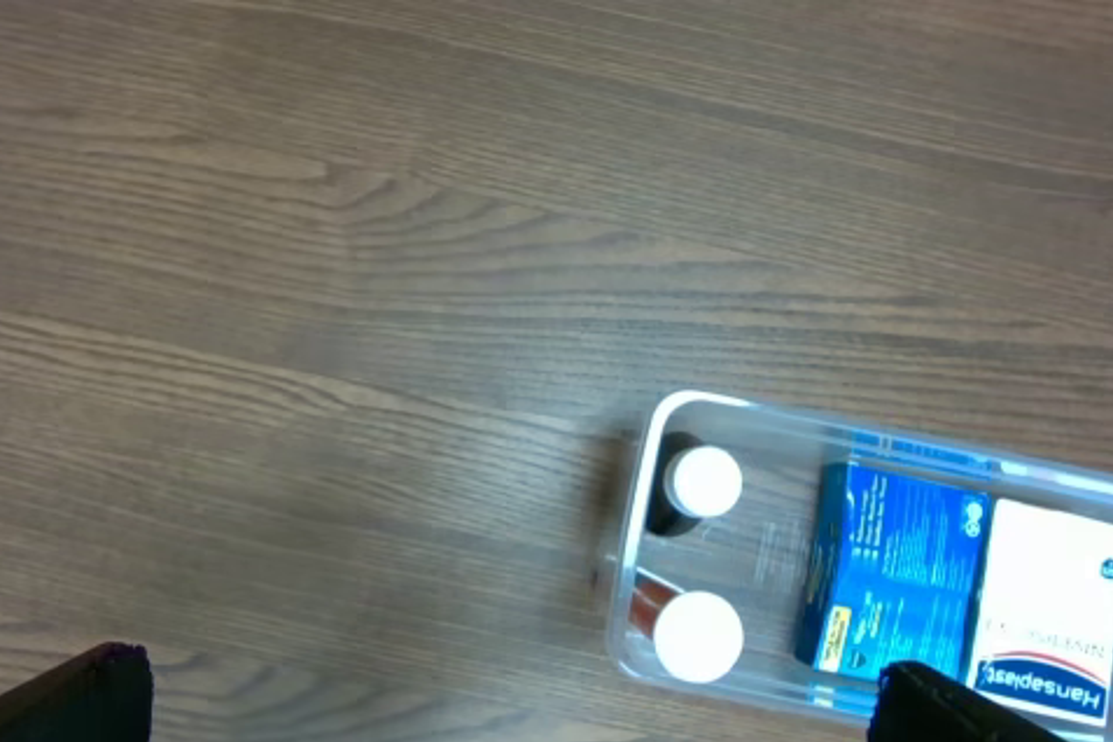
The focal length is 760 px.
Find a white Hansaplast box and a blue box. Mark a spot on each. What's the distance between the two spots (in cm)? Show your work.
White Hansaplast box: pixel (1053, 586), depth ≈ 40.3 cm
Blue box: pixel (904, 526), depth ≈ 40.8 cm
Difference in the image plane ≈ 8.5 cm
Depth difference = 40.8 - 40.3 = 0.5 cm
Straight-line distance = √(difference in the image plane² + depth difference²) = √(8.5² + 0.5²) = 8.5 cm
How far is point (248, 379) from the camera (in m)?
0.424
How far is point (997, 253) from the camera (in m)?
0.467
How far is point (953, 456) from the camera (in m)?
0.352
